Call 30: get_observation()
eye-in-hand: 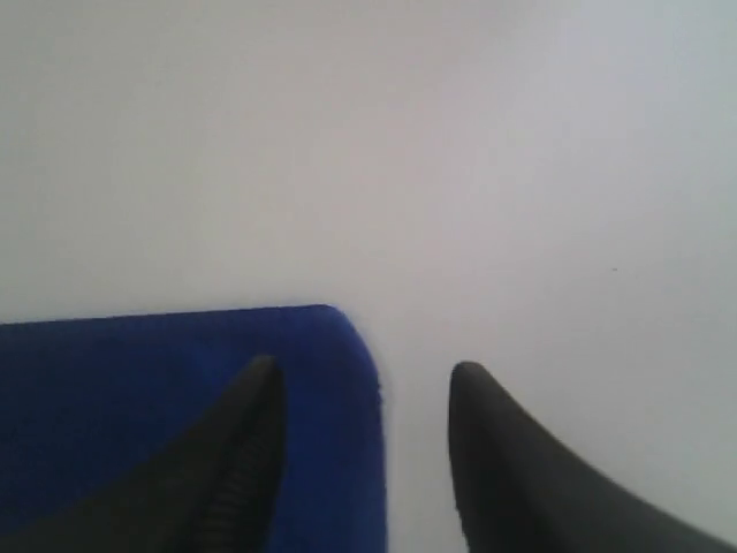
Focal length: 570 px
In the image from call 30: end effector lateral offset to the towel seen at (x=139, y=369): Left 71 millimetres
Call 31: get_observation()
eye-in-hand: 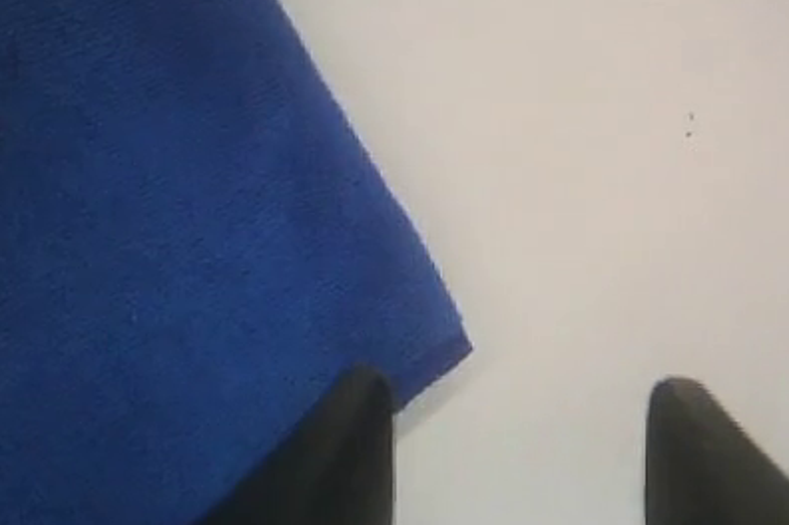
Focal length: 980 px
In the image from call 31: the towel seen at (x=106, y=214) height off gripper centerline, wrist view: Up 11 millimetres
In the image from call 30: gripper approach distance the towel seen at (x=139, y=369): 56 millimetres
